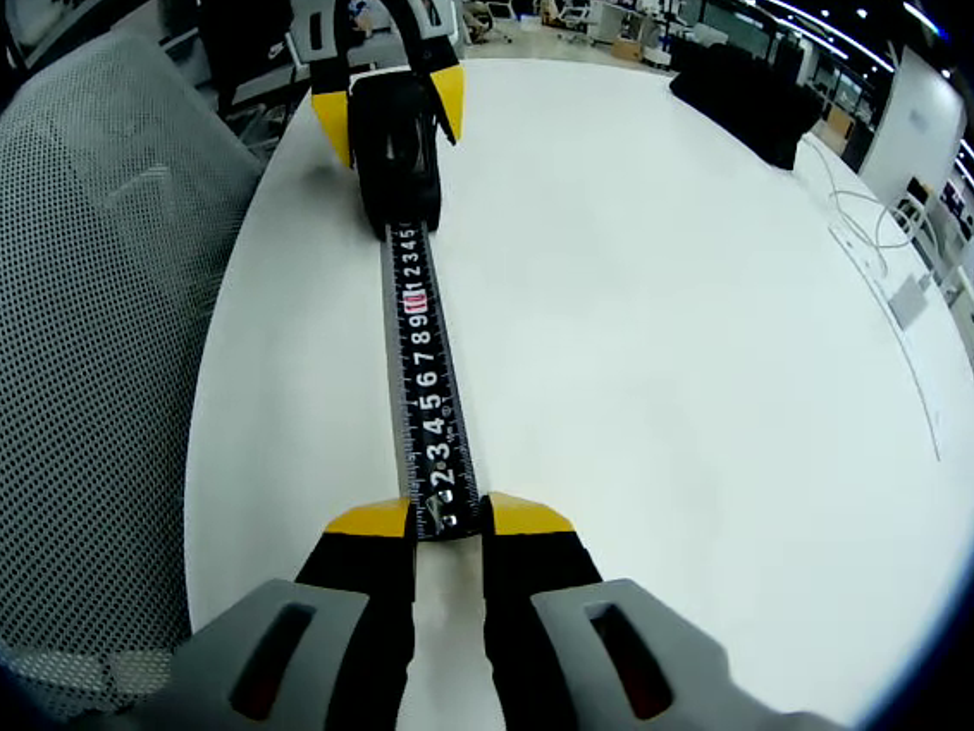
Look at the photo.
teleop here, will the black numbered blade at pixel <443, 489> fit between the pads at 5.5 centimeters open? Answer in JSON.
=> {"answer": true}
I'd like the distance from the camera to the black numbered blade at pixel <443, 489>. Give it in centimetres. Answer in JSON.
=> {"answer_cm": 12.0}
